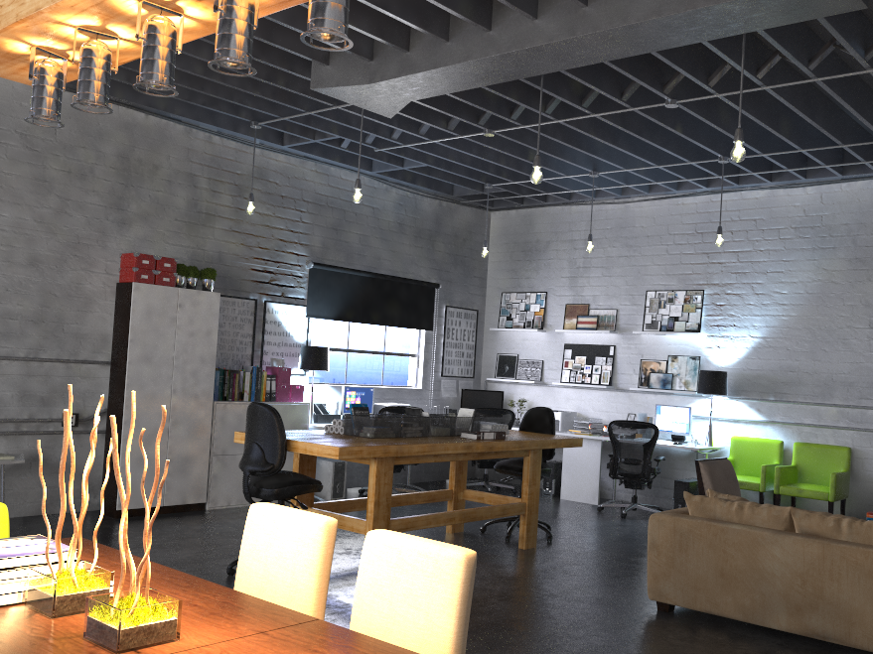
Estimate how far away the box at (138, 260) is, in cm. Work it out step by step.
Edge pixels: (120, 260), (155, 262)
True size ≈ 31.7 cm
Size in the image = sqrt((155 - 120)^2 + (262 - 260)^2) = 35 px
Focal length ≈ 880 px
Distance from the camera = focal length * true size / size in the image = 880 * 31.7 / 35 = 797.0 cm
